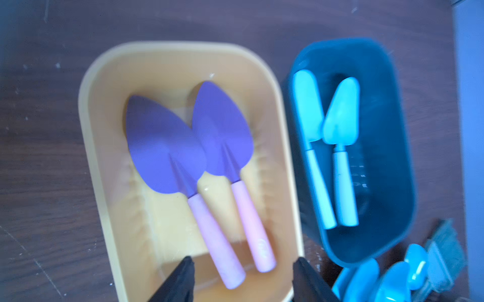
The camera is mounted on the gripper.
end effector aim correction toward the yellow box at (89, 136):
left 10.9cm, up 4.7cm
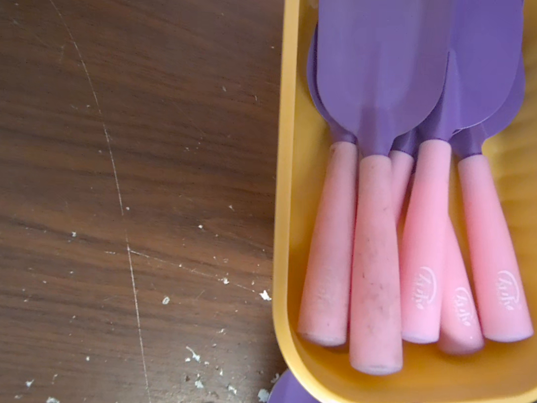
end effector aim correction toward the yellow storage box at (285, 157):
left 0.9cm, up 4.5cm
